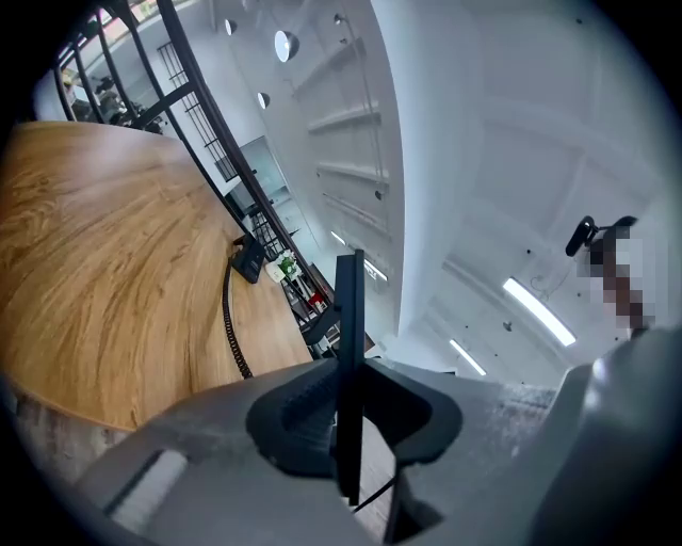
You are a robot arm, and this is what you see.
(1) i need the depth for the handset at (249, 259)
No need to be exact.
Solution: 0.6 meters
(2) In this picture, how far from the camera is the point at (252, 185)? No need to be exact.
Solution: 0.8 meters
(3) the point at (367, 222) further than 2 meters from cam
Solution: yes
